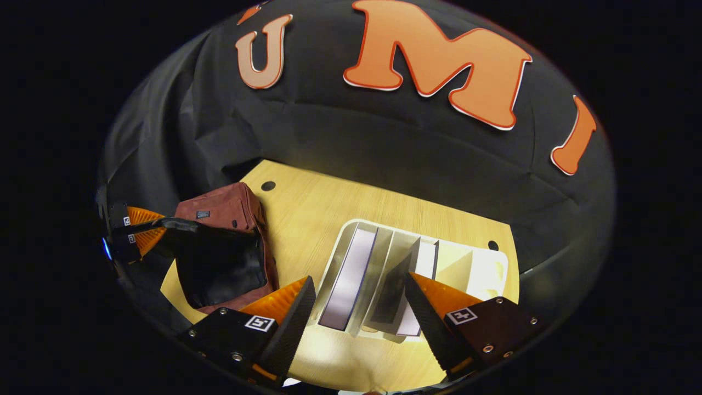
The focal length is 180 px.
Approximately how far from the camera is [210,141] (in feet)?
1.77

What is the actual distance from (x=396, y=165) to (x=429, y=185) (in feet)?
0.44

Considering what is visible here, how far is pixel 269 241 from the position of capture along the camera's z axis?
0.46 meters

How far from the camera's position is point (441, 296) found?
95 mm

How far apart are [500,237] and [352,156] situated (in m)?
0.66

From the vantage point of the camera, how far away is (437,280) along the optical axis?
0.37 metres

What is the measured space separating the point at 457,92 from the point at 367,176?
42.1 centimetres

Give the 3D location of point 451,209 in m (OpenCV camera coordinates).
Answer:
(0.367, 0.031, 0.589)

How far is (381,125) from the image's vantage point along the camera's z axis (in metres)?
0.39

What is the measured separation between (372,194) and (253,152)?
0.51 metres

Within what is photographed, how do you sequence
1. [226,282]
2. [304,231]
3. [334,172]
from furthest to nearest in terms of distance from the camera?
[334,172], [304,231], [226,282]

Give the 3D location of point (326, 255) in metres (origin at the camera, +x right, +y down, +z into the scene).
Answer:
(-0.071, 0.162, 0.446)

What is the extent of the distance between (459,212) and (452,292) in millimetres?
586

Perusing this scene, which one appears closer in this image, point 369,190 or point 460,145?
point 460,145

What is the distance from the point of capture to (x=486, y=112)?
239mm

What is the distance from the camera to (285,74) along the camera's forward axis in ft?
1.00

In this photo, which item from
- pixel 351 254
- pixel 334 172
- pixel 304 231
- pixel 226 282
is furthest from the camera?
pixel 334 172

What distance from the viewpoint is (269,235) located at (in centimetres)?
47.4

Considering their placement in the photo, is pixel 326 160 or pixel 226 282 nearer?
pixel 226 282

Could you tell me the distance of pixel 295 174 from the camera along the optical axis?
2.229 feet

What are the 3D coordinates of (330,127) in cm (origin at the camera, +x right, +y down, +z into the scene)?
(-6.1, -23.3, 44.3)

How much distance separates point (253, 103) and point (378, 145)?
422 mm
